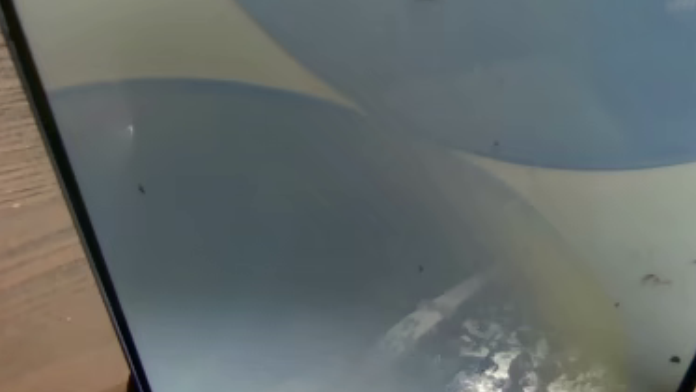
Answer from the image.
the spot at pixel (381,271) depth (from camera) = 2.7 in
the spot at pixel (219,284) range from camera = 2.8 in
the spot at pixel (316,249) camera range = 2.6 in
estimated depth of the spot at pixel (616,383) = 2.8 in
